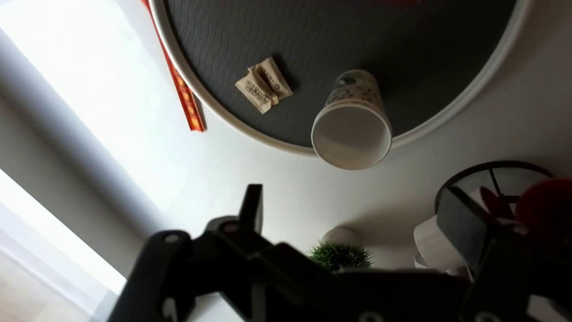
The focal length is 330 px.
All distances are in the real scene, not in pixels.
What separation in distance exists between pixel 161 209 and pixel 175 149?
0.20 m

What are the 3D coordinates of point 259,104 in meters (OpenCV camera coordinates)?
(-0.043, -0.087, 0.499)

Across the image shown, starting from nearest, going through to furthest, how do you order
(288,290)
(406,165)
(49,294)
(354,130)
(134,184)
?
(288,290) < (354,130) < (406,165) < (134,184) < (49,294)

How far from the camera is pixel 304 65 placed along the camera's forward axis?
45.1 cm

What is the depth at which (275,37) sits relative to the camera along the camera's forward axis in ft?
1.42

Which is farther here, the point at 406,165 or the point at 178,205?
the point at 178,205

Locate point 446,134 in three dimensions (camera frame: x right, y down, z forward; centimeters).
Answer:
(23.6, -4.2, 49.1)

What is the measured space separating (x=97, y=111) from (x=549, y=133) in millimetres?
727

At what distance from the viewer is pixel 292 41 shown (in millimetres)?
433

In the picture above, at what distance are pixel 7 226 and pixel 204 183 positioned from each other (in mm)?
475

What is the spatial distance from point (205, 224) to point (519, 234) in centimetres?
69.6

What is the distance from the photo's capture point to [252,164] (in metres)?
0.60

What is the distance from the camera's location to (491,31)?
1.260 feet

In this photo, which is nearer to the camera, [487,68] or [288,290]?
[288,290]

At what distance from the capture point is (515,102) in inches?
17.47

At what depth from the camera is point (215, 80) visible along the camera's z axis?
489 mm

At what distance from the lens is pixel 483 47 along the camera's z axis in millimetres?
395

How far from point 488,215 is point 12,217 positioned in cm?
88.9

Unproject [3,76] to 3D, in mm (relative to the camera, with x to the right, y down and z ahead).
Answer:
(-509, -154, 587)

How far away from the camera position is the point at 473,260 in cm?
13.1

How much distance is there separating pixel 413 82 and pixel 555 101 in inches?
7.40

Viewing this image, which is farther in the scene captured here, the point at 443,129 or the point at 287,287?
the point at 443,129

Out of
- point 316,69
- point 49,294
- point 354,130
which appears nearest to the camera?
point 354,130
